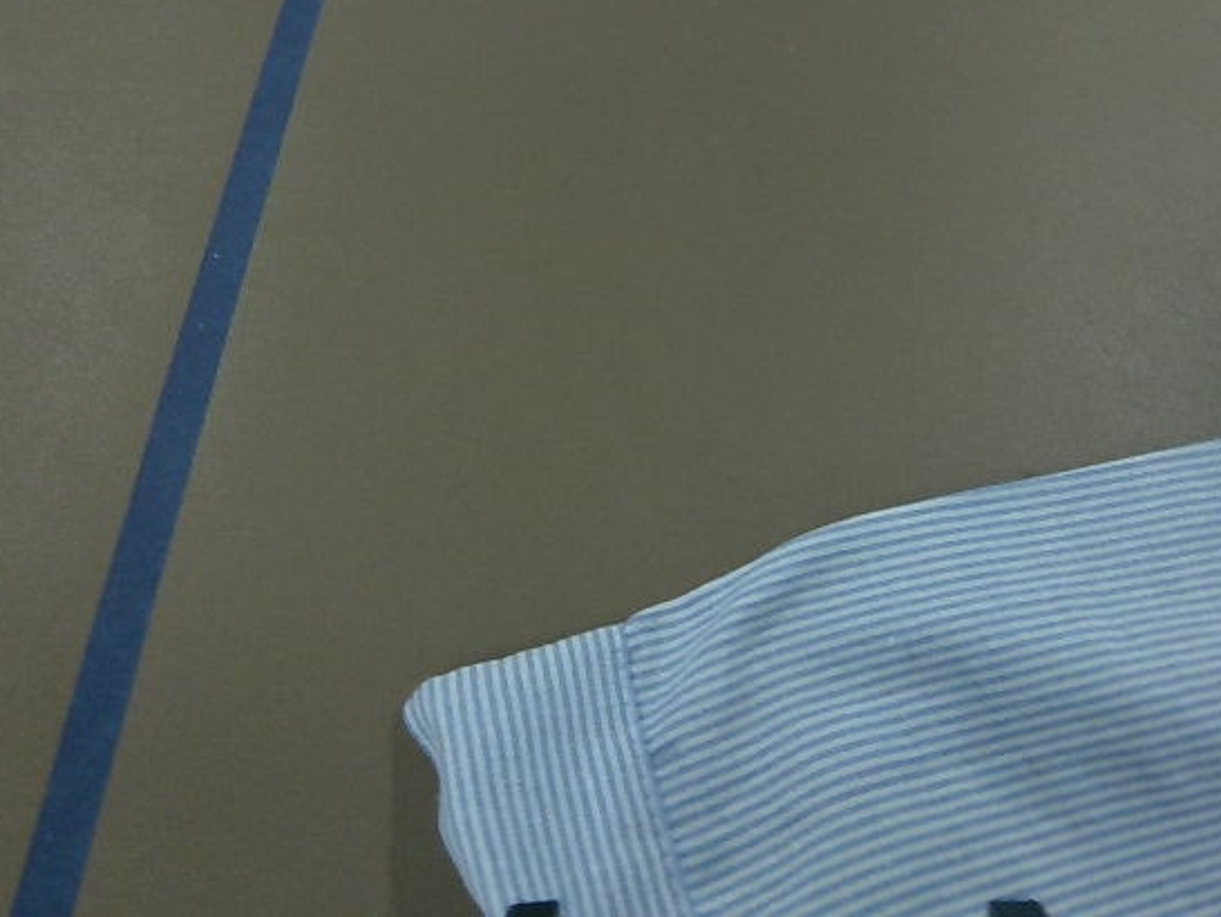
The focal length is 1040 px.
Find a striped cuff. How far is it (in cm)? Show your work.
Pixel: (528, 736)
Opposite edges: (439, 817), (648, 770)
Span in the image = √((648 − 439)² + (817 − 770)²) = 214 px
Physical span ≈ 3.6 cm
Distance = focal length × physical span / span in the image = 1040 × 3.6 / 214 = 17.5 cm
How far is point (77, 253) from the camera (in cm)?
23.5
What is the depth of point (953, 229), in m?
0.260
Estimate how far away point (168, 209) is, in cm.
24.3
